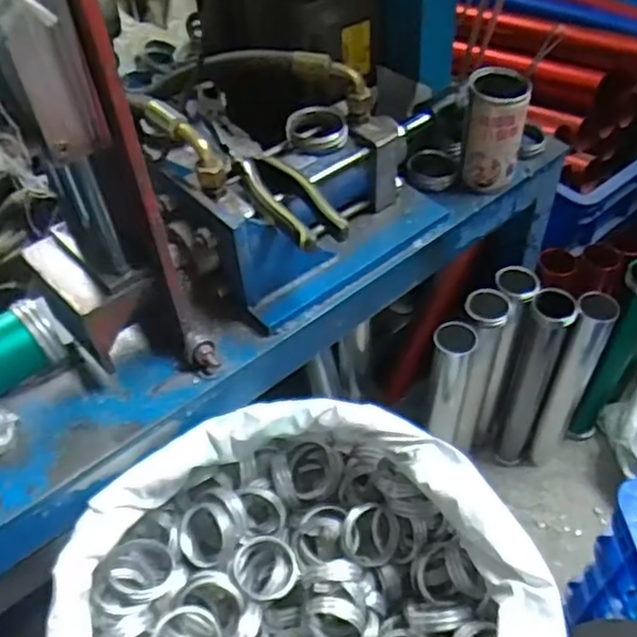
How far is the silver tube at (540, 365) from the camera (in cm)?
103.3
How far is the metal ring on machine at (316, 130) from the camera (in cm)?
67.4
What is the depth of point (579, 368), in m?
1.004
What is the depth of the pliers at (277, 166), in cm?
61.9
